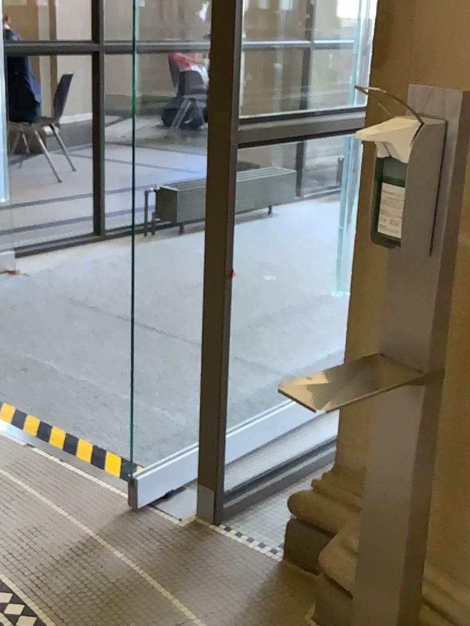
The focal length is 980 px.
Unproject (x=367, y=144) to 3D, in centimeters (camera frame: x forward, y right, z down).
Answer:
(177, 24, -30)

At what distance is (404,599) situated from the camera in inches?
80.8

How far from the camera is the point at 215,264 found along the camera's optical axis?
8.69 ft

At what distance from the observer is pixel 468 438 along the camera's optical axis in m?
2.06

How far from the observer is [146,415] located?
11.9ft

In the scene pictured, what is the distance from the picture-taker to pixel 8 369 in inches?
156

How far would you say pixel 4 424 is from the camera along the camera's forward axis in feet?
11.4

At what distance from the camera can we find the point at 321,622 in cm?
243

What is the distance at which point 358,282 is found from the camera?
2125mm

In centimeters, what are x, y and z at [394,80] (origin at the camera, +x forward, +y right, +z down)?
(225, 36, -53)

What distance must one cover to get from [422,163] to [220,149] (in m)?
0.92

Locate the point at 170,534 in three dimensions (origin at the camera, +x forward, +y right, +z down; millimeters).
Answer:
(2847, -189, 645)

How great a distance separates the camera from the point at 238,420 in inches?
141
